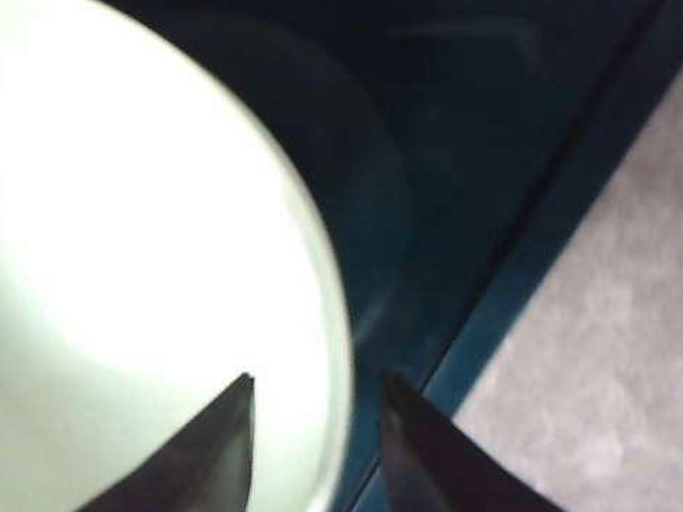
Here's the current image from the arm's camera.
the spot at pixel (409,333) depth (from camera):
160mm
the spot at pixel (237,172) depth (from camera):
146mm
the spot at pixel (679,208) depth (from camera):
145mm
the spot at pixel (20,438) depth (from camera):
164mm
